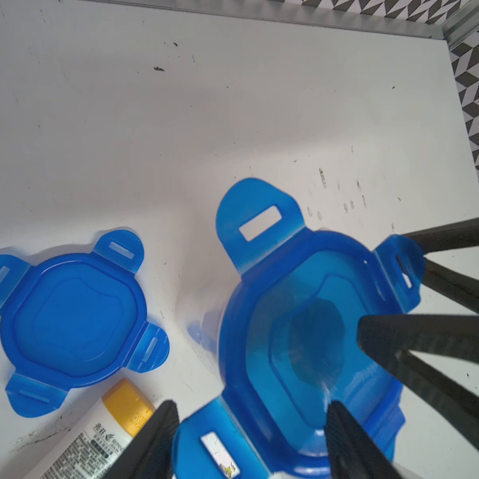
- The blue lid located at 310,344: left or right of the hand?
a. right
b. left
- a
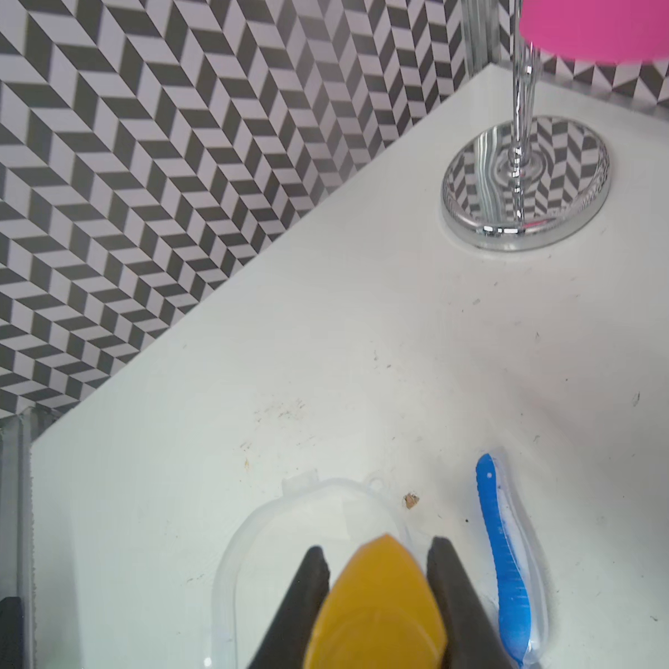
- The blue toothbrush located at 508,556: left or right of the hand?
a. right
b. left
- a
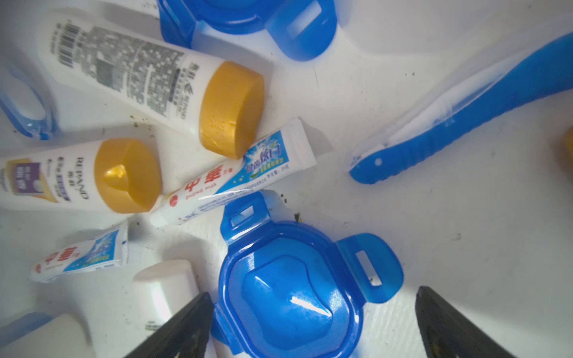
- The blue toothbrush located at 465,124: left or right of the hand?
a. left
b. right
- b
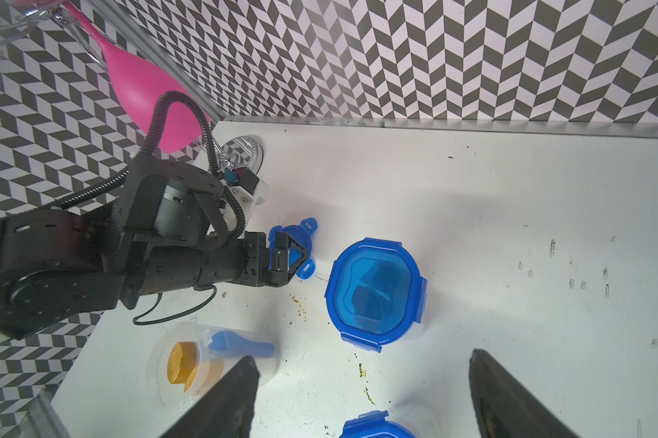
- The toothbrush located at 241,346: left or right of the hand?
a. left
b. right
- a
